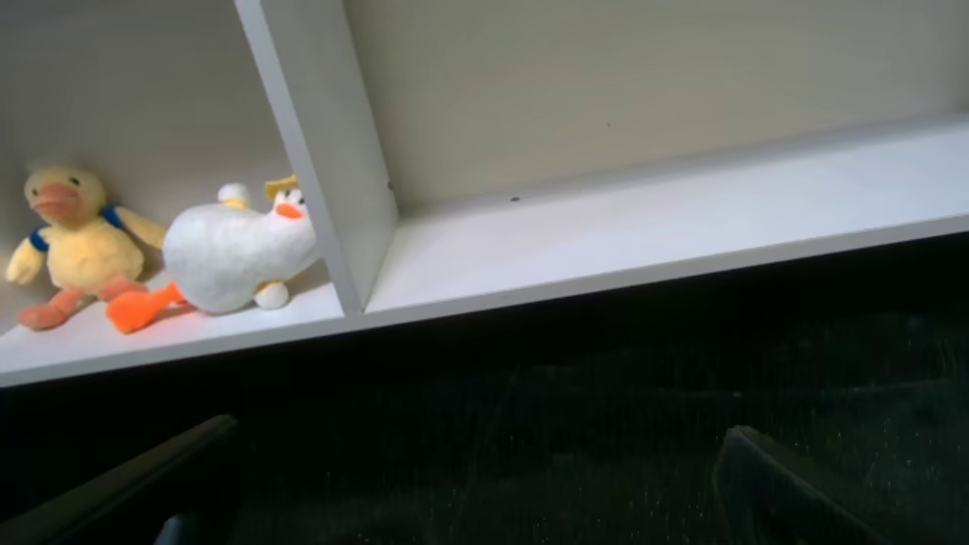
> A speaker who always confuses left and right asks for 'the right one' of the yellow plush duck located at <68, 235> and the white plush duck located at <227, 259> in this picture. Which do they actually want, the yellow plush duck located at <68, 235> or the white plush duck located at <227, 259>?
the yellow plush duck
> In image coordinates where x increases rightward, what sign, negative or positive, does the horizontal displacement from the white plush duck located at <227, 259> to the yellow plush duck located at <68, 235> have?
negative
